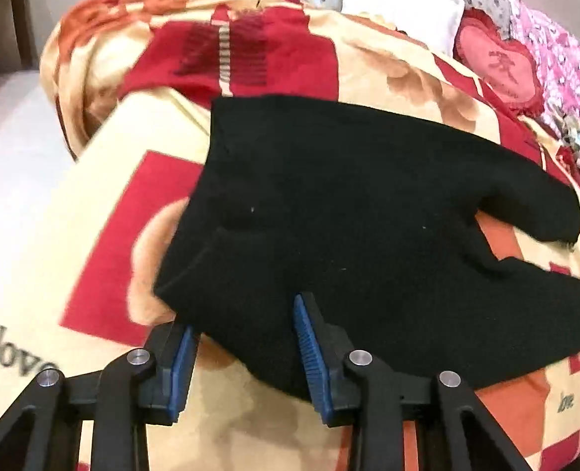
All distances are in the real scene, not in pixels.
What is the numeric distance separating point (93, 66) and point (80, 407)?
1.414 ft

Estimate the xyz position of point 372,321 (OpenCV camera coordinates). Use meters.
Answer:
(0.053, 0.054, 0.182)

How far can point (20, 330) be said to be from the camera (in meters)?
0.129

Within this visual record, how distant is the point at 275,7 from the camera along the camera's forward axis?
0.367 m

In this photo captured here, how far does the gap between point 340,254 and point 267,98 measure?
16.7 cm

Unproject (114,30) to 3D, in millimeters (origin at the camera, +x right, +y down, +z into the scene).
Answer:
(-239, -296, 312)

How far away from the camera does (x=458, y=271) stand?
0.733 ft

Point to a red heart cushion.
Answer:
(500, 66)

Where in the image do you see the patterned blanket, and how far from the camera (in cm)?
(111, 211), 19.2 cm

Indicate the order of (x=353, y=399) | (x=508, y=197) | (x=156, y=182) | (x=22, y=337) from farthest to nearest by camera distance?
(x=508, y=197), (x=156, y=182), (x=22, y=337), (x=353, y=399)

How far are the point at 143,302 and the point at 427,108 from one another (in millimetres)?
362

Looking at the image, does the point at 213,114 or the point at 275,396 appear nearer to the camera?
the point at 275,396

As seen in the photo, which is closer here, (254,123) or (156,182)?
(156,182)

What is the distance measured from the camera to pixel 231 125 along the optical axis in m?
0.243

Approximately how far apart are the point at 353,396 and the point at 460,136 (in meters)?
0.324

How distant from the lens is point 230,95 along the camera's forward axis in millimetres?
288

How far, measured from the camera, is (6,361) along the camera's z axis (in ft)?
0.378

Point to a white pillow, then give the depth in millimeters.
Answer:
(400, 7), 630 millimeters

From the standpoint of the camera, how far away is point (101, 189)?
0.651 feet

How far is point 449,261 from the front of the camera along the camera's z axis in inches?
8.84
